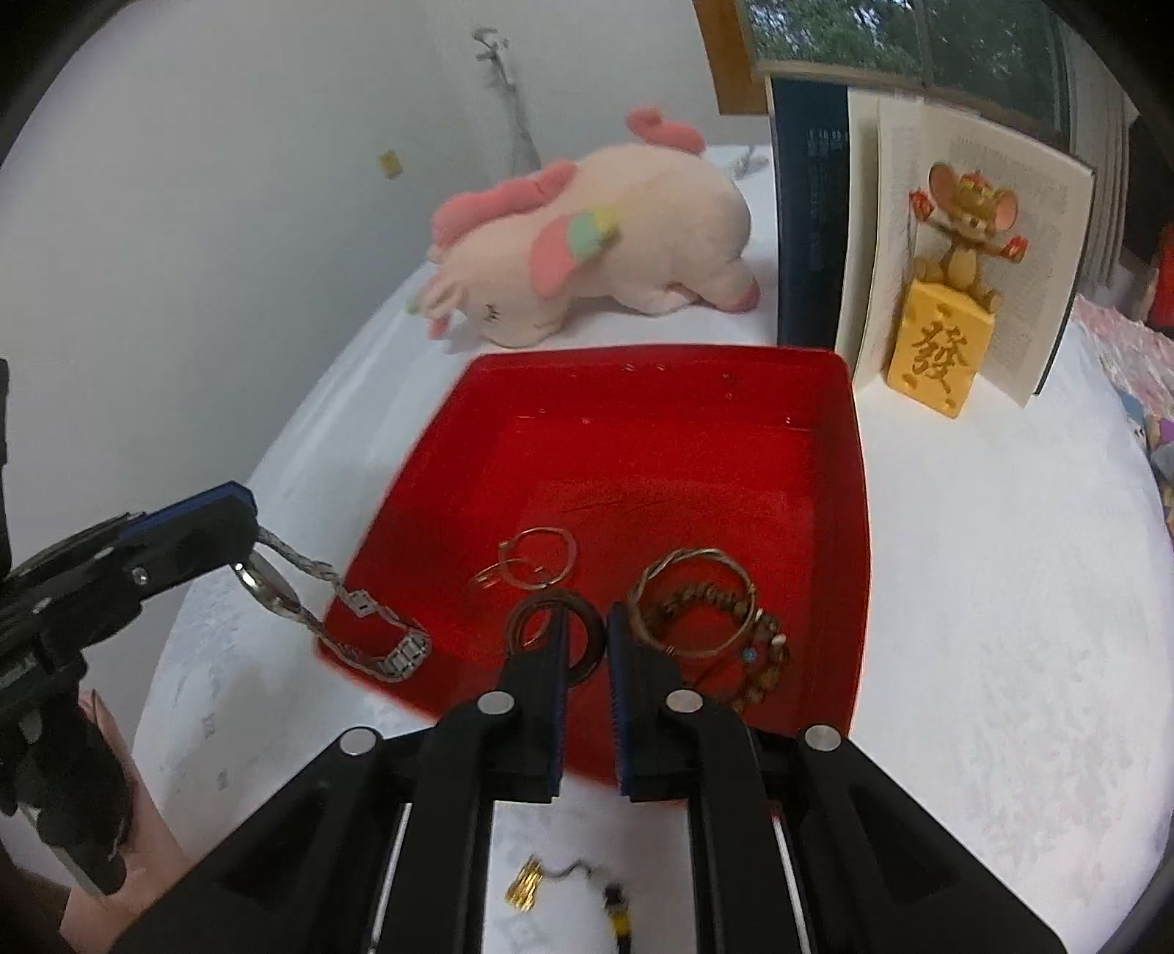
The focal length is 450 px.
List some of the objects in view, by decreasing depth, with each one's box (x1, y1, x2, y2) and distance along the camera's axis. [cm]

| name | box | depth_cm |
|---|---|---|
| red tray | [346, 345, 869, 779] | 30.2 |
| pink unicorn plush toy | [413, 107, 760, 348] | 30.0 |

